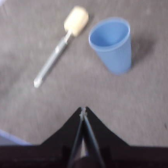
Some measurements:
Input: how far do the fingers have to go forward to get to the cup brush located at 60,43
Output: The cup brush located at 60,43 is 404 mm ahead.
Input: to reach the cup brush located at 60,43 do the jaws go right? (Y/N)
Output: N
